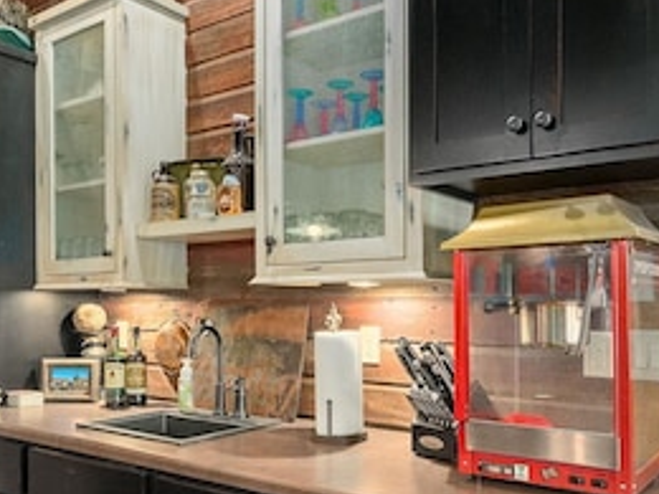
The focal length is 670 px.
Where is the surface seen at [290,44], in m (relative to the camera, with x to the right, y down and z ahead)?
(-0.12, -0.62, 2.17)

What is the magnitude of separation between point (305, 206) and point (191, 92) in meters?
0.98

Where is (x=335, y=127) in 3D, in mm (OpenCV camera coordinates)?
(23, -349, 2061)

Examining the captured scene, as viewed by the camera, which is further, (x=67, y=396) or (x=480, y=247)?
(x=67, y=396)

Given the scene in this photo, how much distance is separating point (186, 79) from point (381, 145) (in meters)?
1.19

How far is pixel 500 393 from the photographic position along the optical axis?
1500 mm

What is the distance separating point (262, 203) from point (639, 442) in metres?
1.29

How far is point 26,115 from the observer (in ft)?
9.41

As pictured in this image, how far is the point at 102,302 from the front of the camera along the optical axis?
3.07m

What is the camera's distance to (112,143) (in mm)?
2592

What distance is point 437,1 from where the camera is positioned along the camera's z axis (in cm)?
168

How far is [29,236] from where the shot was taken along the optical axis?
9.25 ft

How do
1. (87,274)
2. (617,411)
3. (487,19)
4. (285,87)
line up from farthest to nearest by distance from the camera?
(87,274), (285,87), (487,19), (617,411)

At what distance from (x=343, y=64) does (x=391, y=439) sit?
45.1 inches

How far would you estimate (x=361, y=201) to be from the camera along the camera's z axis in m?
2.00

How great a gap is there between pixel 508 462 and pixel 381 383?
2.62 ft

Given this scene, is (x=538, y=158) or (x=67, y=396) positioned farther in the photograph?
(x=67, y=396)

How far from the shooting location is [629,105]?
140cm

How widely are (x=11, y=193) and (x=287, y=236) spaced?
1.35m

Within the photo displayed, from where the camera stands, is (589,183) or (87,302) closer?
(589,183)

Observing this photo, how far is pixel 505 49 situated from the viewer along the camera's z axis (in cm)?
156

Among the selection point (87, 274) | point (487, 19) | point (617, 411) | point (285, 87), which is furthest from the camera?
point (87, 274)

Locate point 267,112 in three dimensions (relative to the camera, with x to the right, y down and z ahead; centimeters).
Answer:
(-19, -41, 214)
